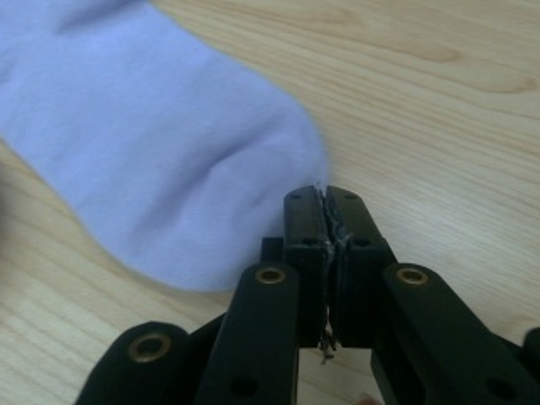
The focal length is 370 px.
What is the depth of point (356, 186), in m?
0.138
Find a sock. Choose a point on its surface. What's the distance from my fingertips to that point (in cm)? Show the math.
Where the fingertips would meet: at (311, 223), depth ≈ 11.2 cm
Sock: at (171, 144), depth ≈ 14.1 cm
Forward = object depth - fingertip depth = 14.1 - 11.2 = 2.9 cm
Right of the fingertips ≈ -5.2 cm
Down from the fingertips ≈ -2.9 cm
Straight-line distance = √(forward² + right² + down²) = √(2.9² + (-5.2)² + (-2.9)²) = 6.6 cm
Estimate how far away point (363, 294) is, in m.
0.077
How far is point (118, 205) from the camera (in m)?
0.133
